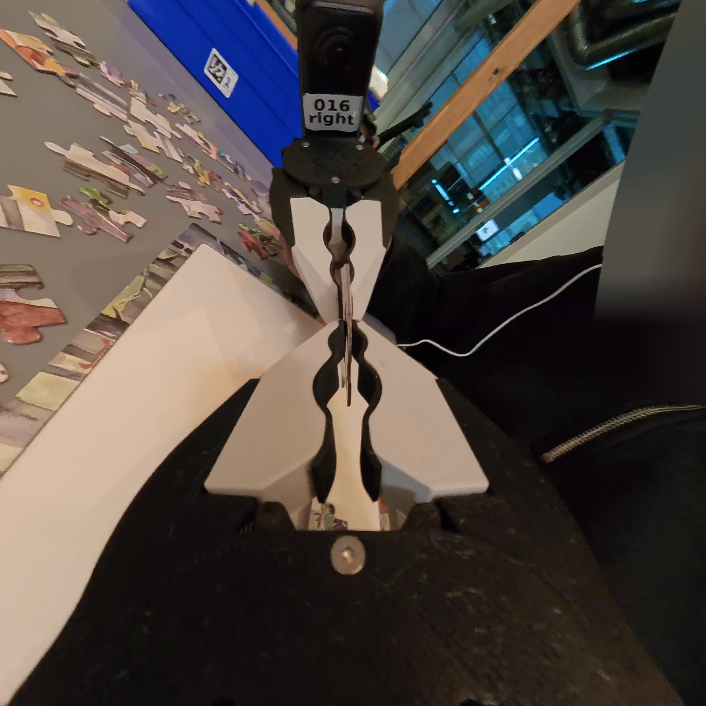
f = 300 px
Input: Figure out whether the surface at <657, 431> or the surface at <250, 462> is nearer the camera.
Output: The surface at <250, 462>.
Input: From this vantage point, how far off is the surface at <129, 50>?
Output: 0.314 m.
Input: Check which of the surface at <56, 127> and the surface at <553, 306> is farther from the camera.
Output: The surface at <553, 306>.
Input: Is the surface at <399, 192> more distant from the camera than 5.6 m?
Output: No.
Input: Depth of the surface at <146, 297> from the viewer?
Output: 0.170 m.
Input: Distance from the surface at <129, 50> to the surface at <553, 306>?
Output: 0.509 m.
